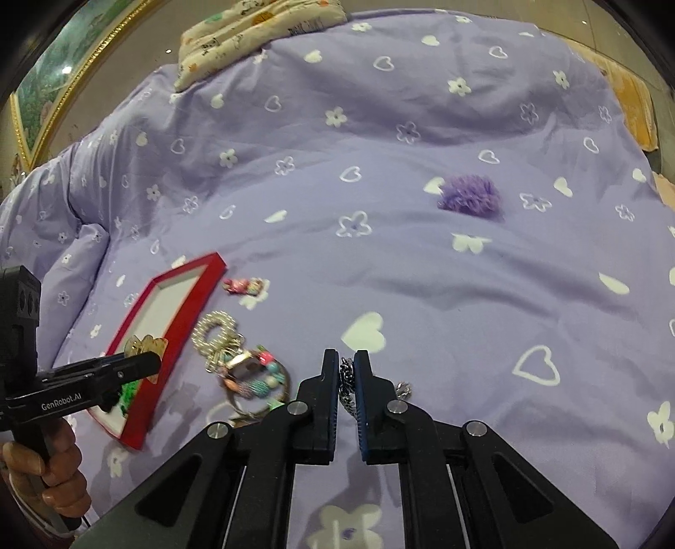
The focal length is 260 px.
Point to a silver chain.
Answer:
(346, 390)

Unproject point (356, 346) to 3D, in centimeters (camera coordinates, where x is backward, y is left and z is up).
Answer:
(-20.4, -1.1, -4.5)

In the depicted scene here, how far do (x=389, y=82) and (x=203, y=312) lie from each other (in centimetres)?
48.4

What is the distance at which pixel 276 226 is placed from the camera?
369 millimetres

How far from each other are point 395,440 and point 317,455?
0.023m

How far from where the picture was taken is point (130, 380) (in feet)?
0.446

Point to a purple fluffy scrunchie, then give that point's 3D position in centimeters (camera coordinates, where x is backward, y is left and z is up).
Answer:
(470, 198), at (-25.7, -14.5, 10.4)

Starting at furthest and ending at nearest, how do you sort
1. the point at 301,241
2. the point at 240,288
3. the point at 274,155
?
1. the point at 274,155
2. the point at 301,241
3. the point at 240,288

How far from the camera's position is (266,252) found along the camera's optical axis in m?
0.335

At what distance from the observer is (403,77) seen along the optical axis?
1.127 ft

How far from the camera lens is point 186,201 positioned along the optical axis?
50.4 cm

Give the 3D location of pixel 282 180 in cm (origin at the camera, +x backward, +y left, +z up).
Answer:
(-45.0, 11.3, 20.4)

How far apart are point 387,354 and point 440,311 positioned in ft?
0.184

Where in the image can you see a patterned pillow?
(252,29)

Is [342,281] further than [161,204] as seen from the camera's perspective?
No

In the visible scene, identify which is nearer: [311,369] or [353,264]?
[311,369]

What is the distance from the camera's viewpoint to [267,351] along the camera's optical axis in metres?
0.208

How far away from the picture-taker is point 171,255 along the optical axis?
467 millimetres

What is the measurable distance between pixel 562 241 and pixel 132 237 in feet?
2.973

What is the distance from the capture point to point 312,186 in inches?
16.30
